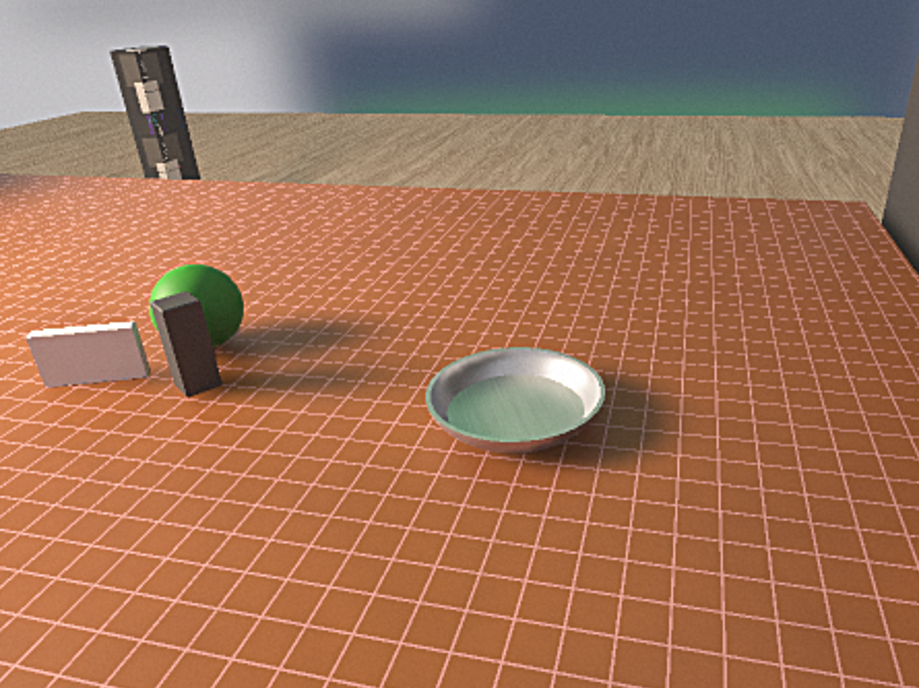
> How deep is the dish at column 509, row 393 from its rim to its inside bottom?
1.3 cm
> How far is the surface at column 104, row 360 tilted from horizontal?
90°
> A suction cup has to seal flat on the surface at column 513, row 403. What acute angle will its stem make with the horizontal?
90°
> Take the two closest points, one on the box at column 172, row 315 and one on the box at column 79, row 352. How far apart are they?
2.5 cm
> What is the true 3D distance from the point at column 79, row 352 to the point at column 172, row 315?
8.0 cm
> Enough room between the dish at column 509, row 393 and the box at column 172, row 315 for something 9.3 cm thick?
yes
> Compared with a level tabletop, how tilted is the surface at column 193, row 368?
89°
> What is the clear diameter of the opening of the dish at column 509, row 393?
9.1 cm
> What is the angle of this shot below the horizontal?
27°
